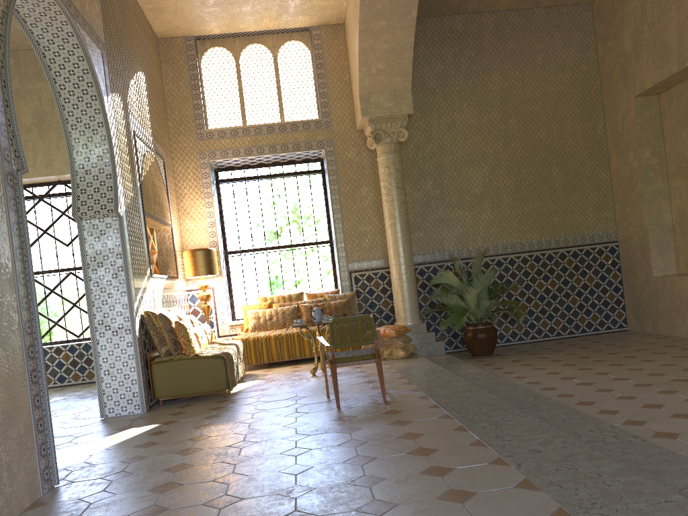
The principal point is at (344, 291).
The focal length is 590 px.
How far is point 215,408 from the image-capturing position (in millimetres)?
9019

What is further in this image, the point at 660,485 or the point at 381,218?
the point at 381,218

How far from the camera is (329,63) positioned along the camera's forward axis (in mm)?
14523

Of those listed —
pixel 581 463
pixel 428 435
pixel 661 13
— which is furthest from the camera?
pixel 661 13

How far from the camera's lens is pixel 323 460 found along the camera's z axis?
18.7ft

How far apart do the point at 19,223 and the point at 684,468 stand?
639cm

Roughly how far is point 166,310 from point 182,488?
5969 millimetres

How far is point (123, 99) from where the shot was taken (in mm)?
10340

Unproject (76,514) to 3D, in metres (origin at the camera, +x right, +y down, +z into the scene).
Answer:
(-2.23, 1.87, 4.97)

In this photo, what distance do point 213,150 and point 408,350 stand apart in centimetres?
672

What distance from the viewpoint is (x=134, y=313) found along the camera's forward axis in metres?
9.30

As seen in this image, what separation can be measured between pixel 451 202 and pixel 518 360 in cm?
442

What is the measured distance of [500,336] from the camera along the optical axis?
14897mm

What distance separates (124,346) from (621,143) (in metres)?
12.3

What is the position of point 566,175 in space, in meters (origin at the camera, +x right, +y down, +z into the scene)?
(5.61, -2.92, 15.02)

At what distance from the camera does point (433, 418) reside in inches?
269

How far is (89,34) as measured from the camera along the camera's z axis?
8.73m

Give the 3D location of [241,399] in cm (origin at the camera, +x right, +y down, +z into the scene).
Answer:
(-165, 174, 958)

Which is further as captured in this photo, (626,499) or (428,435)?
(428,435)

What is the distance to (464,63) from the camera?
48.5ft

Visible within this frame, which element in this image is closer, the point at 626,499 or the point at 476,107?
the point at 626,499

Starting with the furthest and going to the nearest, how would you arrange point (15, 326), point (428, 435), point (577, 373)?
point (577, 373), point (428, 435), point (15, 326)

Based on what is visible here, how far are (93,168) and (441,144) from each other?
28.1ft
